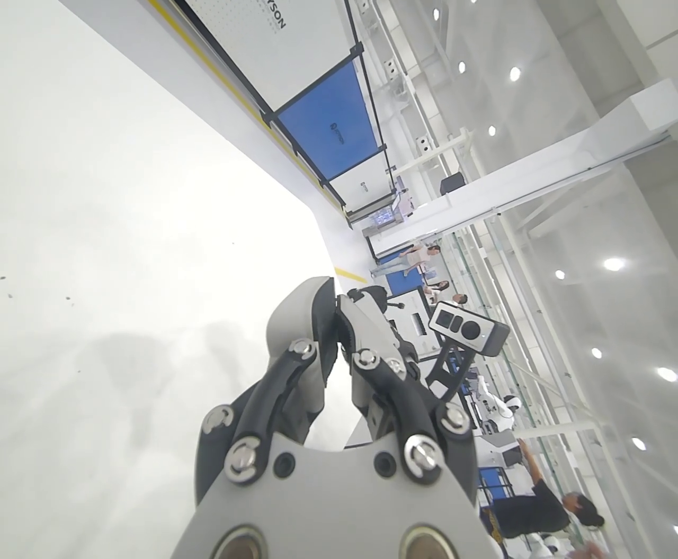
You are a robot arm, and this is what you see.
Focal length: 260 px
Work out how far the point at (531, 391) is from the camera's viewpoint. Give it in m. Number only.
4.123
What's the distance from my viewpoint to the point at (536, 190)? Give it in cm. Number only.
230.2
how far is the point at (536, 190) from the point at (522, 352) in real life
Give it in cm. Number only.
311.0
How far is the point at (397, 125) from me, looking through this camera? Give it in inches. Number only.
154.2
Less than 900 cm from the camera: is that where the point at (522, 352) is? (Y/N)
Y.
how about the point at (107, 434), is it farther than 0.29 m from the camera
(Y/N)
N.
